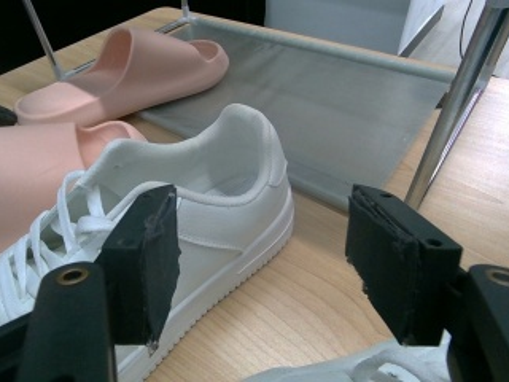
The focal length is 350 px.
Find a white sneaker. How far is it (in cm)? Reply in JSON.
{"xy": [223, 166], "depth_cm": 27.0}
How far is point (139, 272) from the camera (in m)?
0.07
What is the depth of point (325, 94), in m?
0.41
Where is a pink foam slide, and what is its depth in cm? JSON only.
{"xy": [153, 67], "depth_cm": 38.9}
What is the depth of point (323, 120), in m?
0.38
